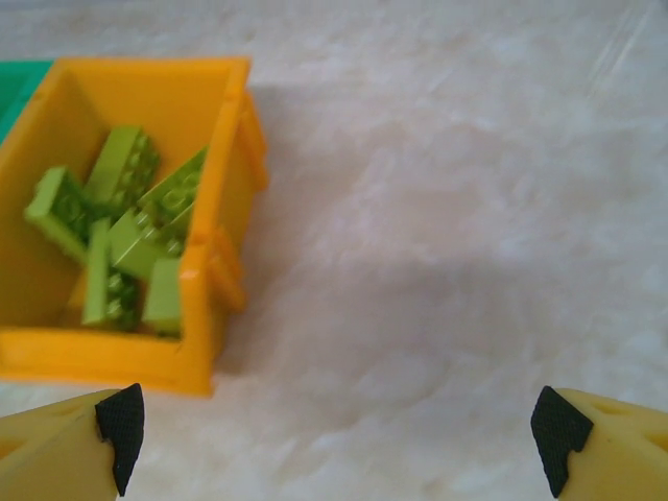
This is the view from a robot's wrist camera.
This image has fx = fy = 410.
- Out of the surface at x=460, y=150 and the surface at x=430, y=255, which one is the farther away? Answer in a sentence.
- As for the surface at x=460, y=150 and the surface at x=430, y=255, the farther away is the surface at x=460, y=150.
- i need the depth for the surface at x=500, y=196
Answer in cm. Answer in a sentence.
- The surface at x=500, y=196 has a depth from the camera of 26.8 cm.
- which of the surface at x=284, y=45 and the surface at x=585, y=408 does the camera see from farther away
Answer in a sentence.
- Checking the surface at x=284, y=45 against the surface at x=585, y=408, the farther from the camera turns out to be the surface at x=284, y=45.
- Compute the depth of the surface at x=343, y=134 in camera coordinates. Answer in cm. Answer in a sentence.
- The range from the camera to the surface at x=343, y=134 is 30.6 cm.
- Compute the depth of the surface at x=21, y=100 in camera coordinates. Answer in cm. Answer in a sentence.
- Along the camera's viewing axis, the surface at x=21, y=100 is 23.0 cm out.
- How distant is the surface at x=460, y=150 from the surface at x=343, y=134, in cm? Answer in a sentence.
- The 3D distance between the surface at x=343, y=134 and the surface at x=460, y=150 comes to 8.6 cm.
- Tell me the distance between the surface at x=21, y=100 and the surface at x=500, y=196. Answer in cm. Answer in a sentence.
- The Euclidean distance from the surface at x=21, y=100 to the surface at x=500, y=196 measures 29.3 cm.
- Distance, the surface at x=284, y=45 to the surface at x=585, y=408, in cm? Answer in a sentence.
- Going straight from the surface at x=284, y=45 to the surface at x=585, y=408 covers 37.1 cm.
